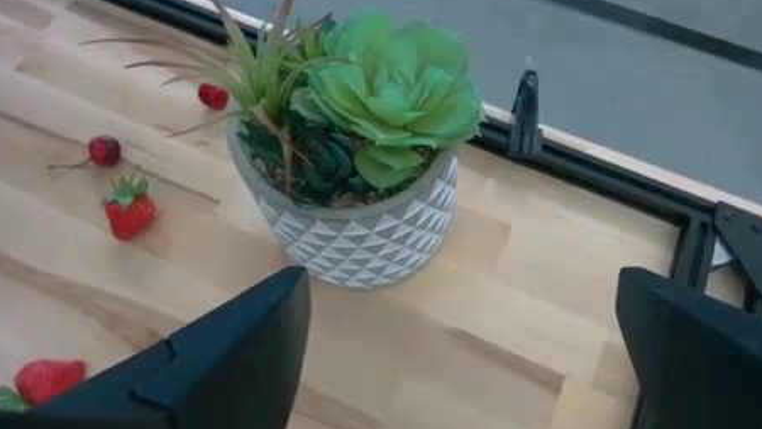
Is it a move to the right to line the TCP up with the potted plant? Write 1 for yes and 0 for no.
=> 0
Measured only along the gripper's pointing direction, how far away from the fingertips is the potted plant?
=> Roughly 16.5 cm.
